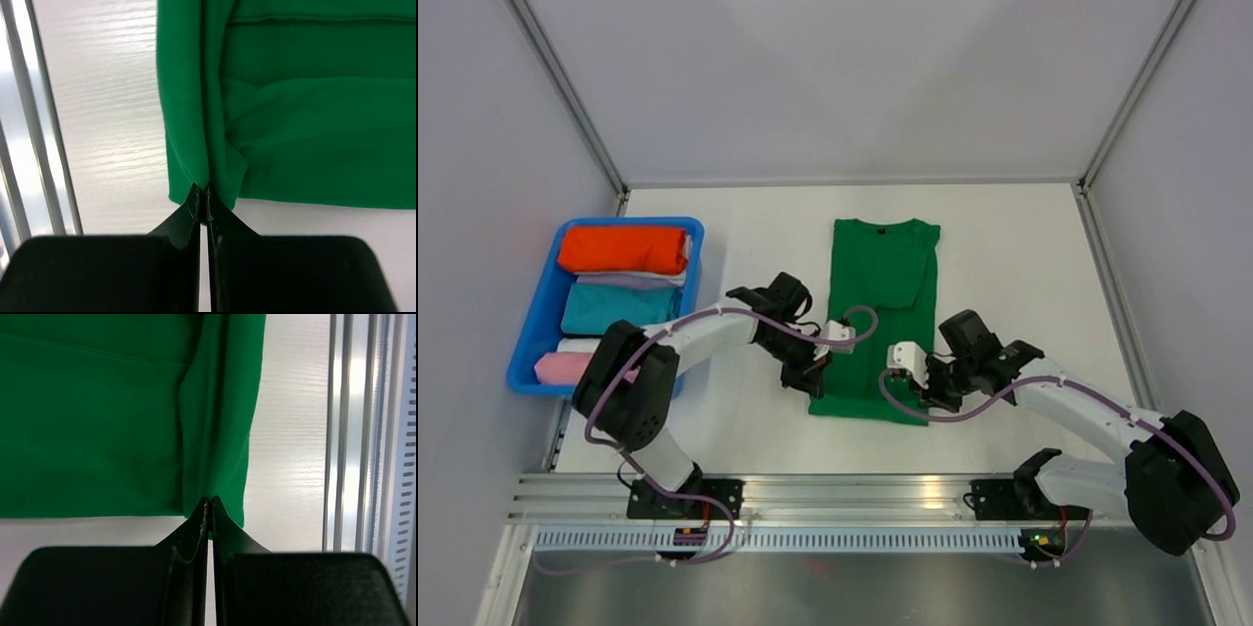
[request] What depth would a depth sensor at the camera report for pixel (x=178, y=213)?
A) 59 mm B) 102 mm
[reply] B
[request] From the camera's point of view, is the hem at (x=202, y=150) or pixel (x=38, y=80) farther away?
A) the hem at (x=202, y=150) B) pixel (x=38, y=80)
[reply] B
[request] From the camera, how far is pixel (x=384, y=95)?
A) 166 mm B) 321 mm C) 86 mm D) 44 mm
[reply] A
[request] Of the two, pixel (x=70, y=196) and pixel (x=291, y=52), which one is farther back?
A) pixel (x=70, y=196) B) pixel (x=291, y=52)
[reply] A
